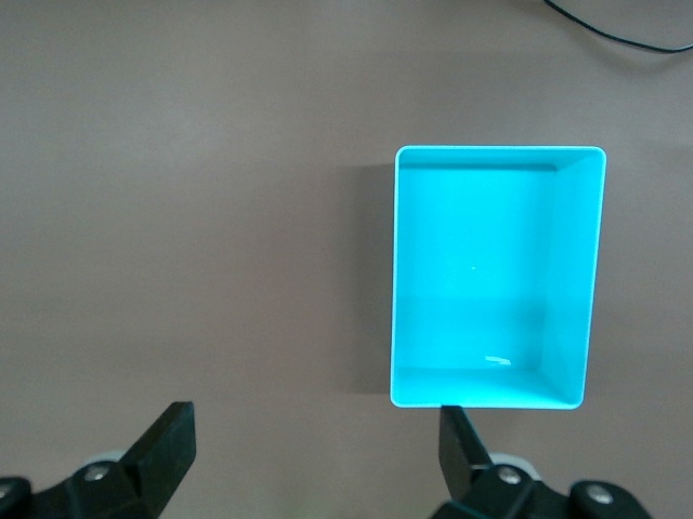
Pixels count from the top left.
- Find the distance between the empty bin at (492, 276) and the camera.
(1) 0.857 metres
(2) 0.598 metres
(3) 0.417 metres
(4) 0.291 metres
- 2
- Please determine how far apart point (131, 143) and the empty bin at (492, 276) are.
(1) 0.238 metres
(2) 0.542 metres
(3) 0.359 metres
(4) 0.819 metres
- 2
- How far is point (131, 143) from where the picture was taken?
(1) 1.018 metres
(2) 0.333 metres
(3) 0.582 metres
(4) 0.191 metres
- 3
- distance camera point (46, 150)
(1) 0.273 metres
(2) 0.586 metres
- 2
